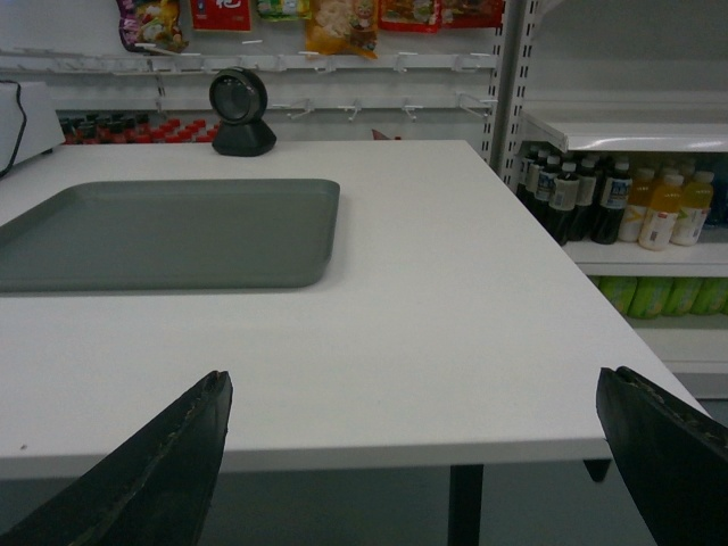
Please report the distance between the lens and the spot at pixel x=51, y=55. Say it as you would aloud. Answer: one hundred sixteen centimetres
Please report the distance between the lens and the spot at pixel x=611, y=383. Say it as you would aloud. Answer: ten centimetres
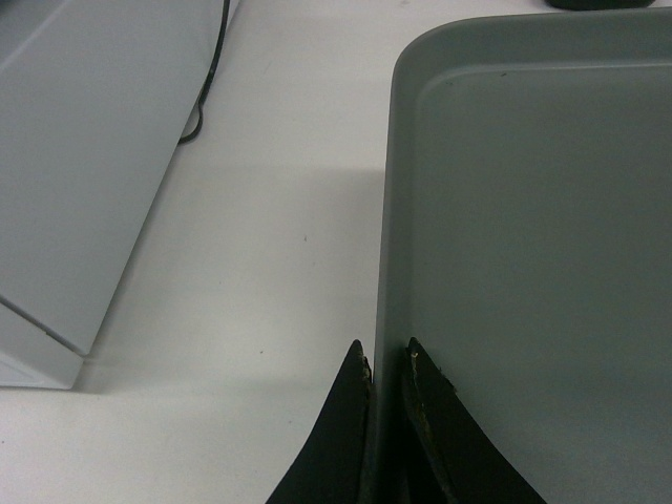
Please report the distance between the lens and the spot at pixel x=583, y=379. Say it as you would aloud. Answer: ten centimetres
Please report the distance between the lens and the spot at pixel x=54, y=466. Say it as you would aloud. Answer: seventeen centimetres
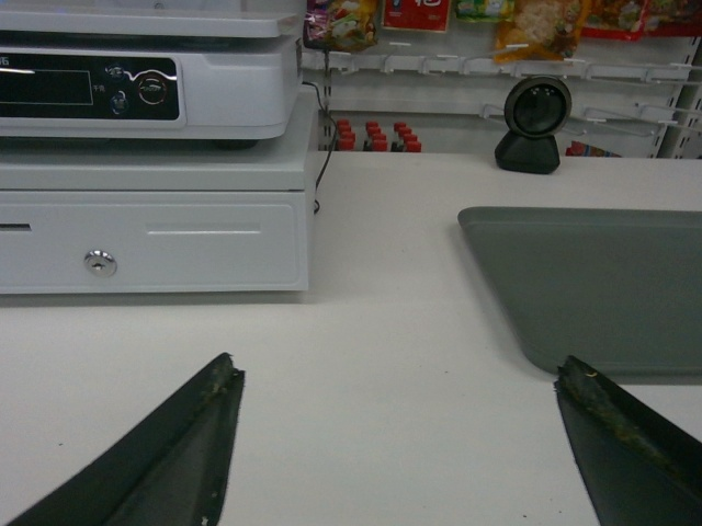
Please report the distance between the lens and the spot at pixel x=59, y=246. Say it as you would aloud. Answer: thirty-one centimetres
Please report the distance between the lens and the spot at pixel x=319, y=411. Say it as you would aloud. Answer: twenty-six centimetres
